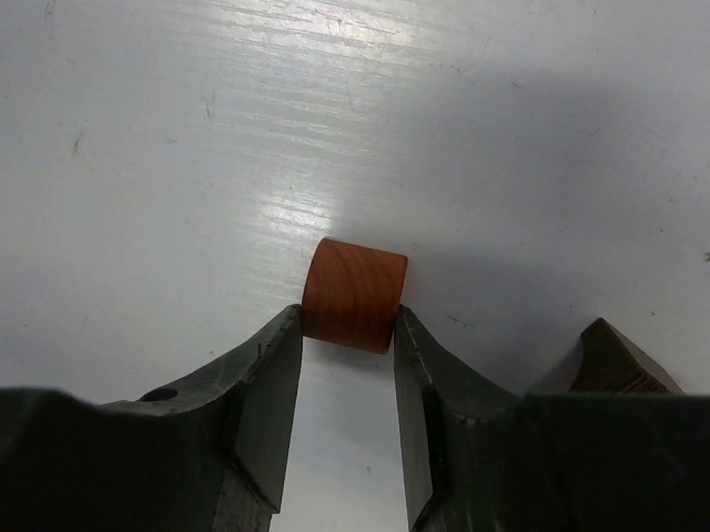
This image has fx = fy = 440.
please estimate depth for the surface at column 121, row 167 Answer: approximately 14.8 centimeters
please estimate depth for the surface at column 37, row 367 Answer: approximately 18.6 centimeters
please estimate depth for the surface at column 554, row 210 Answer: approximately 13.2 centimeters
